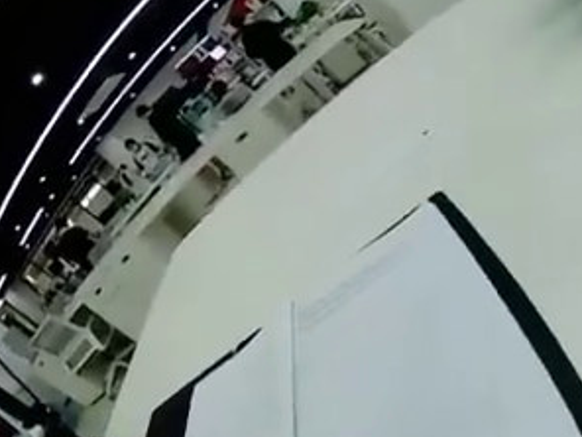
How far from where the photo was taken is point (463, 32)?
0.755 m

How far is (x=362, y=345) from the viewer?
31.9 centimetres

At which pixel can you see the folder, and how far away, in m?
[404, 388], 0.255 m

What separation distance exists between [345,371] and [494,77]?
455mm

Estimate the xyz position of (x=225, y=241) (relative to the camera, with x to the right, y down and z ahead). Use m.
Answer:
(-0.139, 0.046, 0.874)

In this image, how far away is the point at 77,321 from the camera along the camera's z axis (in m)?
3.009

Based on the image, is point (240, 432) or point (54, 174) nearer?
point (240, 432)

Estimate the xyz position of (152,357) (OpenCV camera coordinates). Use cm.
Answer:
(-26.3, 25.6, 72.2)

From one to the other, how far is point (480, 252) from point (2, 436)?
70.0cm

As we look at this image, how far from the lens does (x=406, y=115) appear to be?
2.107 feet

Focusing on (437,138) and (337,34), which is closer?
(437,138)

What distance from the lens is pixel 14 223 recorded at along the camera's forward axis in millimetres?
5091

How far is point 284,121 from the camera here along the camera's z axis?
2670 millimetres

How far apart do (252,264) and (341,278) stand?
274 mm

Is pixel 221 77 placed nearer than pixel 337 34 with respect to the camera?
No

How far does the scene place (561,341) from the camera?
0.670 ft

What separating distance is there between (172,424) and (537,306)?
0.451 meters

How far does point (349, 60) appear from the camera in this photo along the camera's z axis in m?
4.668
